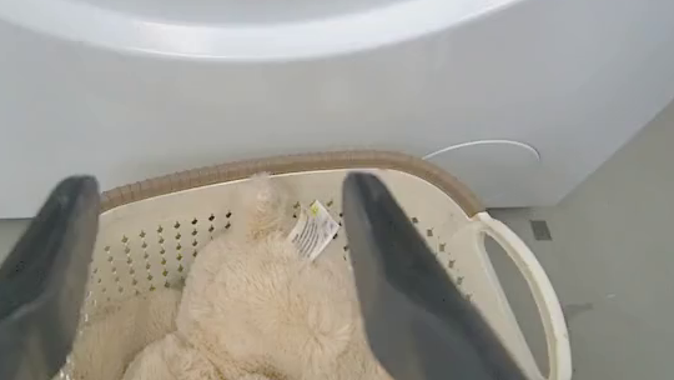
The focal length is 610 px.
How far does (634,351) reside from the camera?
0.572m

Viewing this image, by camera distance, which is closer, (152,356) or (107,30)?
(107,30)

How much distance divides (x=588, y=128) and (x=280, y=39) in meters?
0.249

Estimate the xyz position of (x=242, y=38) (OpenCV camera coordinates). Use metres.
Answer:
(-0.056, -0.087, 0.344)

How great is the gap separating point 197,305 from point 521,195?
30.6 cm

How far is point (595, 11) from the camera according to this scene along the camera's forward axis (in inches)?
14.04

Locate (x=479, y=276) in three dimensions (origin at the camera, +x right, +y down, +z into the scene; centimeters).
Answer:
(9.1, 5.7, 42.8)

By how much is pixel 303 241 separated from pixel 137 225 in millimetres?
115

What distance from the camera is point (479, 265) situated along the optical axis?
0.428 m

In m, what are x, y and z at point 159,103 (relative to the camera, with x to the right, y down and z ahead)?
(-0.113, -0.054, 0.370)

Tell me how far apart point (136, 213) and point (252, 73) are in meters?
0.124

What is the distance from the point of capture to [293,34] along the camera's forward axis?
34.9cm

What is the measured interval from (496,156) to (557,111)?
60 mm

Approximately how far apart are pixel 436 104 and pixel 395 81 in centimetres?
4.2

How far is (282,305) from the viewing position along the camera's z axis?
1.211 ft

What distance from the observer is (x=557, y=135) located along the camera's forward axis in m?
0.475

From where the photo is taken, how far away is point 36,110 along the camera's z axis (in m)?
0.357

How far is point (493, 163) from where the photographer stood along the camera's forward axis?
50.0 cm

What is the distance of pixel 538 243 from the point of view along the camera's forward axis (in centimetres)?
60.8
